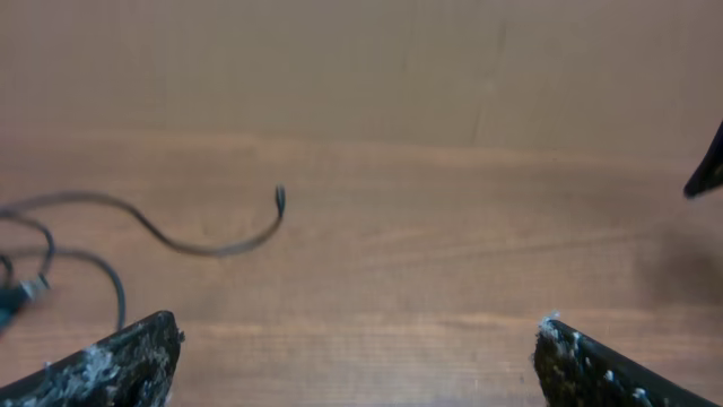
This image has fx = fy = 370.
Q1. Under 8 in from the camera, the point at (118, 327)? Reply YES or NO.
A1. NO

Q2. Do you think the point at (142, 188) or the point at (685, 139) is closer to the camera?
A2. the point at (142, 188)

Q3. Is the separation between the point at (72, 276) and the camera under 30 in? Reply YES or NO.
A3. YES

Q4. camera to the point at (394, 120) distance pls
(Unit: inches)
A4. 24.1 in

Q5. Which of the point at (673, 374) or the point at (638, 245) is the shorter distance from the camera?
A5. the point at (673, 374)

